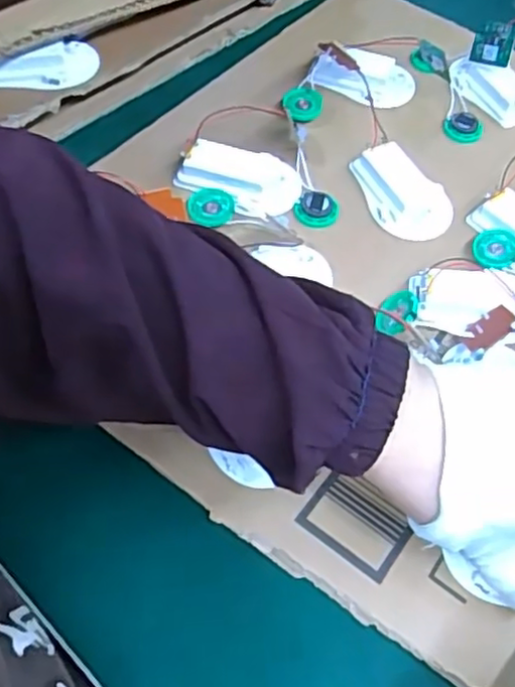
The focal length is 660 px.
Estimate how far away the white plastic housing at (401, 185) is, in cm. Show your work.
Opposite edges: (357, 157), (442, 235)
Real span: about 7.7 cm
Span in the image = sqrt((442 - 357)^2 + (235 - 157)^2) = 115 px
Depth = focal length * real span / span in the image = 660 * 7.7 / 115 = 44.2 cm
